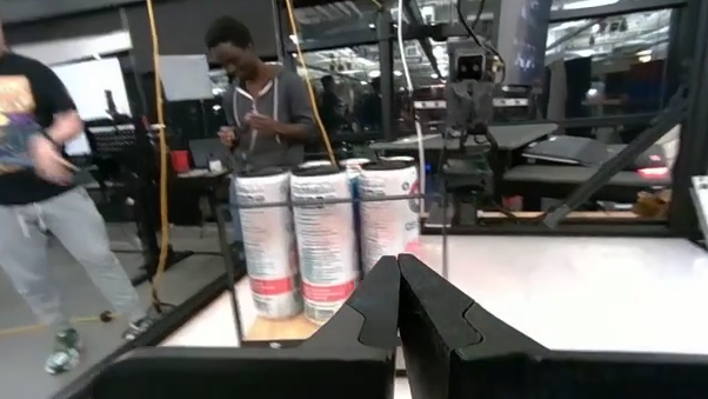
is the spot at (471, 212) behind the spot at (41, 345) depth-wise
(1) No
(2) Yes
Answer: 1
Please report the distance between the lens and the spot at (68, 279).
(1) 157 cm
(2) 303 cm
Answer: 2
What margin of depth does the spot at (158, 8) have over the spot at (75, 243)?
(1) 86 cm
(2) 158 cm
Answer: 2
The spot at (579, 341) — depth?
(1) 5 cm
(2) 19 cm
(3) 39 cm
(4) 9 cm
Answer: 3
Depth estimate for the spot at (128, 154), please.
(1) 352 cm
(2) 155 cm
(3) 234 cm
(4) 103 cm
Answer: 3
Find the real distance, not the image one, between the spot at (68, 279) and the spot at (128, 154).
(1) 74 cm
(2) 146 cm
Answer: 2
